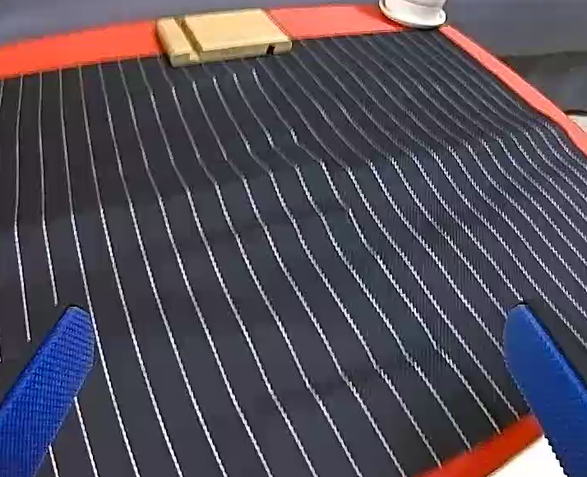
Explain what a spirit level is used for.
A spirit level is used to check whether a surface is perfectly horizontal or vertical.
What's the depth of pixel <504, 383> in this frame in meters?
0.275 m
Between pixel <332, 145> and pixel <552, 25>, what's closest to the camera?
pixel <332, 145>
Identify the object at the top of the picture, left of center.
It is a light-colored wooden block with a groove in it.
i need the depth for the striped mat at pixel <262, 253>
(Unit: meters)
0.321 m
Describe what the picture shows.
Two blue gripper fingers reach over a dark fabric with thin white stripes and red edging, with a wooden block and the base of a white object at the far side.
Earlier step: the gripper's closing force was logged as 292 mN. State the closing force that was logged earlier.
292 mN
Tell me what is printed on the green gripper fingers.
The fingers are blue, with no visible print.
